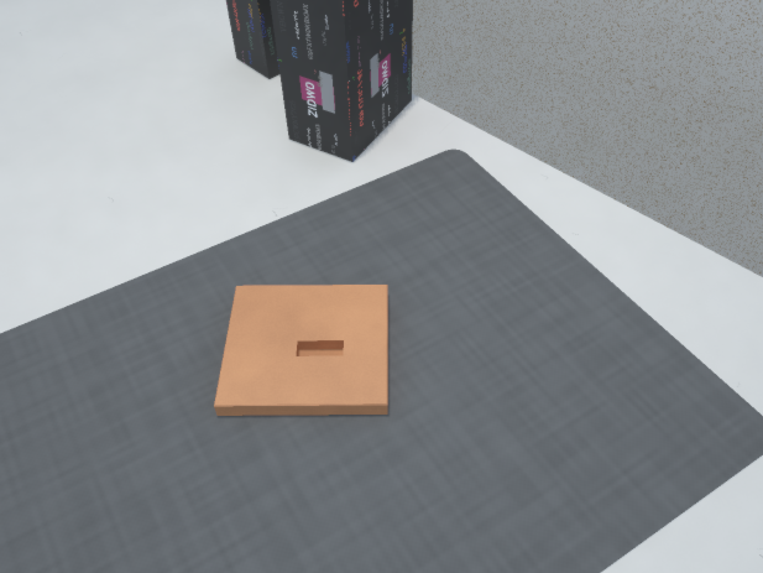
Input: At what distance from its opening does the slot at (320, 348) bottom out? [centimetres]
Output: 0.7 cm.
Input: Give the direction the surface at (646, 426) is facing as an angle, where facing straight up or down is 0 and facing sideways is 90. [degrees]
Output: 0°.
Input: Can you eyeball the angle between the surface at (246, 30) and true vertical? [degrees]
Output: 0°.
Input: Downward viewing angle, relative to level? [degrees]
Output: 48°.
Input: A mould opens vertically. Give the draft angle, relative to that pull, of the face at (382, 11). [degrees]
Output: 0°.
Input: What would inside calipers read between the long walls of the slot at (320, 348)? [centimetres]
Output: 0.9 cm.
